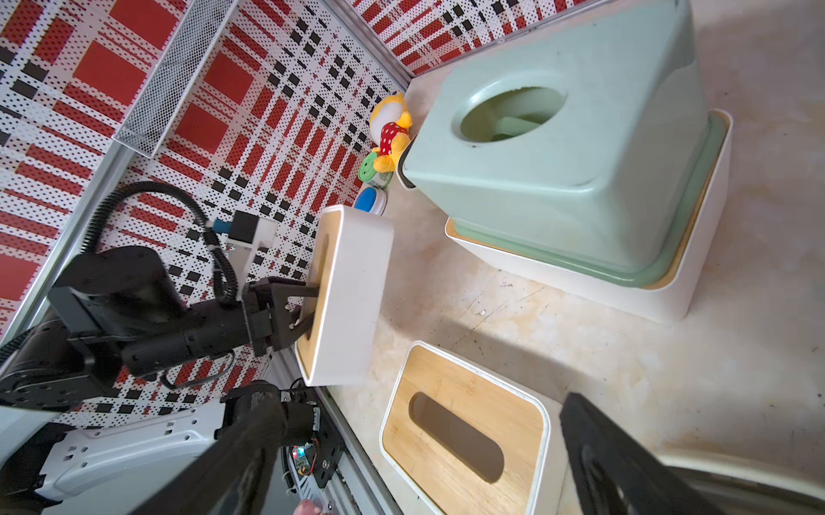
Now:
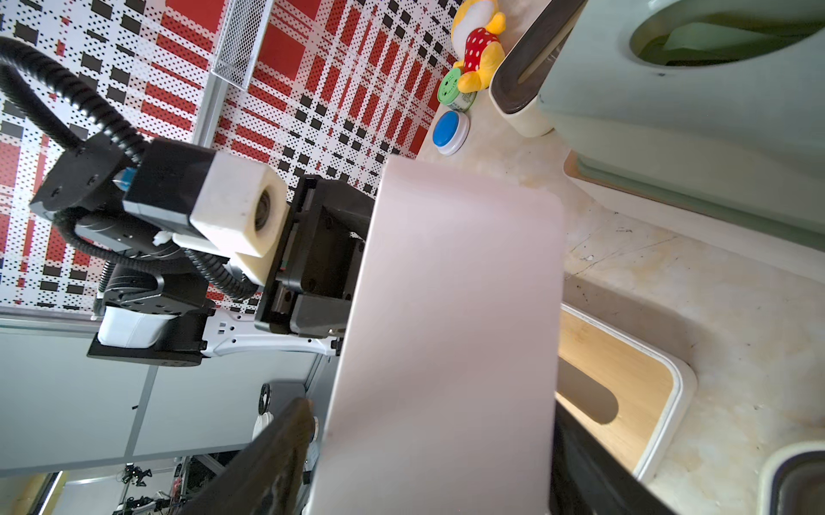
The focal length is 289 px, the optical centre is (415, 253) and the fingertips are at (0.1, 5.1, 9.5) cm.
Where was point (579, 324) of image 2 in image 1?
[468, 375]
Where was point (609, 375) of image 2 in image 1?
[496, 427]
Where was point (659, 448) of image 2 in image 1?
[540, 499]
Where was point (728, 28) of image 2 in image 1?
[529, 121]
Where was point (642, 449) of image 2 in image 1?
[526, 504]
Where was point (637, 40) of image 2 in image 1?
[466, 126]
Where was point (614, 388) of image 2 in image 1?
[500, 440]
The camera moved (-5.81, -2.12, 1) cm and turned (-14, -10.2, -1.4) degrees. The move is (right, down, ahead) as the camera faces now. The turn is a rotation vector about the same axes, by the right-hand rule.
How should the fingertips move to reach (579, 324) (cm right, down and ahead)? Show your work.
Same point in image 1: (468, 375)
Lens distortion: small
With the camera's turn undone = (468, 375) rotated by (14, 10.2, 1.4) degrees = (516, 304)
Parallax in x = 516 - 579 = -63 px
Pixels from centre = 516 - 415 = 101 px
Depth = (focal length × move right - pixels from centre × move ahead) / parallax = (289 × (-5.81) - 101 × 1) / (-63) = (-1679.09 - 101) / (-63) = -1780.09 / (-63) = 28.3 cm
Right of the camera ≈ 16.1 cm
Down from the camera ≈ 6.5 cm
Offset = (right, down, depth) - fingertips = (16.1, 6.5, 28.3) - (0.1, 5.1, 9.5) = (16.0, 1.4, 18.8) cm
Would the fingertips close on that exact spot? no
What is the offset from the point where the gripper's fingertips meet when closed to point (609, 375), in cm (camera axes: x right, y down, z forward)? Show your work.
Same point in image 1: (496, 427)
Lens distortion: small
With the camera's turn undone = (496, 427) rotated by (14, 10.2, 1.4) degrees = (539, 351)
Parallax in x = 539 - 609 = -70 px
Pixels from centre = 539 - 415 = 124 px
Depth = (focal length × move right - pixels from centre × move ahead) / parallax = (289 × (-5.81) - 124 × 1) / (-70) = (-1679.09 - 124) / (-70) = -1803.09 / (-70) = 25.8 cm
Right of the camera ≈ 17.3 cm
Down from the camera ≈ 10.2 cm
Offset = (right, down, depth) - fingertips = (17.3, 10.2, 25.8) - (0.1, 5.1, 9.5) = (17.2, 5.1, 16.3) cm
Would the fingertips close on that exact spot? no
